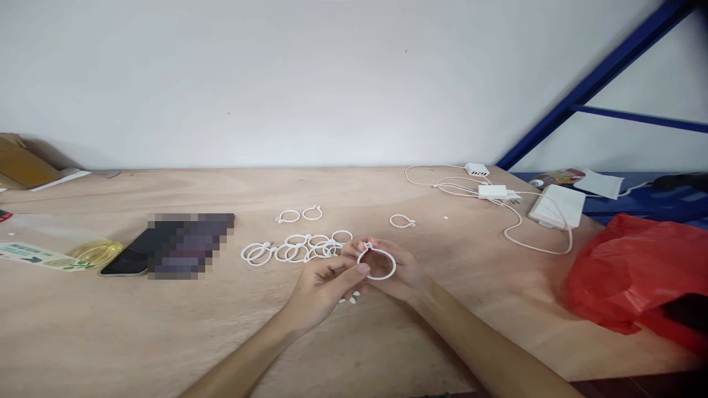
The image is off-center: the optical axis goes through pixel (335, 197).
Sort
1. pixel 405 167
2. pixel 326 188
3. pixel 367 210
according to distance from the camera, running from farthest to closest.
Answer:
pixel 405 167 → pixel 326 188 → pixel 367 210

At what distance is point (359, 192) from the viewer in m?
0.486

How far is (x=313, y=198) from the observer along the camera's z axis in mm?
460

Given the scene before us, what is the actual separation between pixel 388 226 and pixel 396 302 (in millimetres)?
179

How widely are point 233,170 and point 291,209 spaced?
32.3 cm

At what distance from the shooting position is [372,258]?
249 mm

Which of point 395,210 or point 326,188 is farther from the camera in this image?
point 326,188

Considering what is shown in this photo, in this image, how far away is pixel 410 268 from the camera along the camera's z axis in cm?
20.7

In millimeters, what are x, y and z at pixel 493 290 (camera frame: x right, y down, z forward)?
(262, 204, 283)

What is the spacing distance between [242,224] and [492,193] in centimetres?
64.7

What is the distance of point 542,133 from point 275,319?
0.917 m

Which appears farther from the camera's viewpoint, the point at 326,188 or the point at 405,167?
the point at 405,167

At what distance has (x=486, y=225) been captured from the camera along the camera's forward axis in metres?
0.399

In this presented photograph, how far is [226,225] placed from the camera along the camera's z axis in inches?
15.34

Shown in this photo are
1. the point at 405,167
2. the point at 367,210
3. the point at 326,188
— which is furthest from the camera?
the point at 405,167

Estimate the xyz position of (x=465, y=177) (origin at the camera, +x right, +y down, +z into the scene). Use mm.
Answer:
(433, -88, 566)

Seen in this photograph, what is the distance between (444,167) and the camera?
2.029ft

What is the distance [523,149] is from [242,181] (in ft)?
3.084

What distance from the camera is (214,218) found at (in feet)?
1.190

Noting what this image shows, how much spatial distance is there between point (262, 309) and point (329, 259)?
16.0cm

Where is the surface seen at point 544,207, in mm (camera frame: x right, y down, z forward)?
(516, 31, 420)

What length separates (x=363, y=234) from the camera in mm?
368
